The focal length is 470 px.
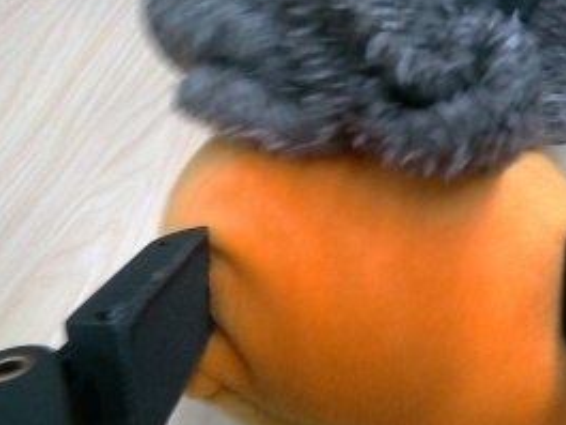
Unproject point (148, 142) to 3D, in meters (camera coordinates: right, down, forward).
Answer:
(-0.076, -0.041, 0.282)

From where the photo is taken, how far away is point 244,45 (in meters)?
0.10

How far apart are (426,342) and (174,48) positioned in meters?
0.08

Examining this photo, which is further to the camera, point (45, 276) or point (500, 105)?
point (45, 276)

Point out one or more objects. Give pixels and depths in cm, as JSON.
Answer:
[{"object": "orange plush toy", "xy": [385, 308], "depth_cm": 8.1}, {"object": "grey fuzzy cloth", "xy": [374, 63], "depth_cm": 8.5}]

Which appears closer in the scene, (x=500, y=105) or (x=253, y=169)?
(x=500, y=105)

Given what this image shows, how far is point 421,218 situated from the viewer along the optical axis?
82mm

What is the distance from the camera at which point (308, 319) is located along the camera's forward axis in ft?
0.28

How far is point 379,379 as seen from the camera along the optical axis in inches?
3.46

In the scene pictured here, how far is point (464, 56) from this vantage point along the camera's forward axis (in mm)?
73

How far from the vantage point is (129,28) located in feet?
1.16

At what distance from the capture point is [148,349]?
0.228 ft

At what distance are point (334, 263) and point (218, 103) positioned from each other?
4.2cm

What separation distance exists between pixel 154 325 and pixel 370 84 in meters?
0.06

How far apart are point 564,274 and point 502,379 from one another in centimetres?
2.4

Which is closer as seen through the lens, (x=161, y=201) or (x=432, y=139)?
(x=432, y=139)

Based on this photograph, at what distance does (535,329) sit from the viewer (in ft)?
0.26

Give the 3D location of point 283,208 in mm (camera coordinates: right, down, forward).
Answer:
(0, -1, 88)
